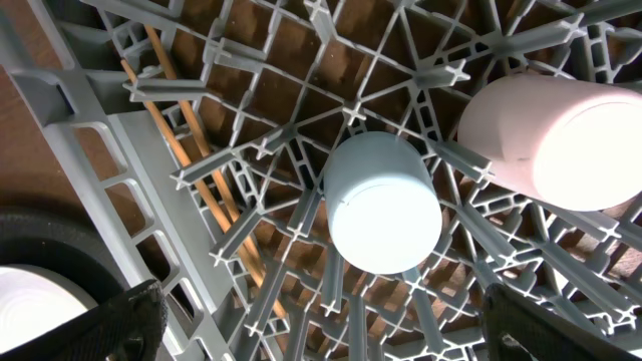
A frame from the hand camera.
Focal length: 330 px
width of the light blue cup located at (386, 205) (inches) ... 2
camera-nearest of the light blue cup located at (386, 205) and the chopsticks located at (175, 142) ... light blue cup
depth of the pink cup located at (557, 135) (inches) ... 6
